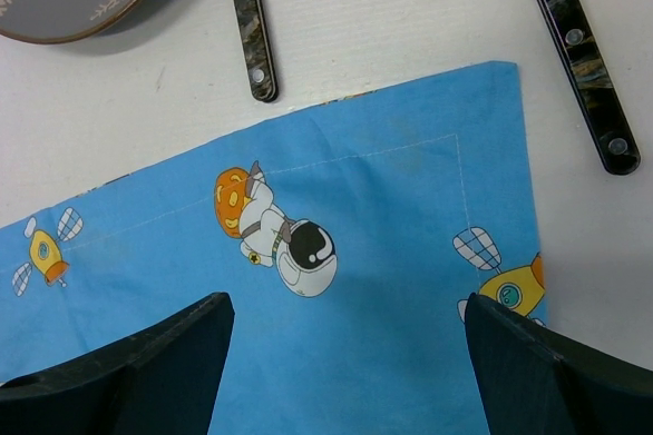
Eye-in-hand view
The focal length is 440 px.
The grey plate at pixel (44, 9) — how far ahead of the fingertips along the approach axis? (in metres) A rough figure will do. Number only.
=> 0.17
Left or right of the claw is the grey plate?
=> left
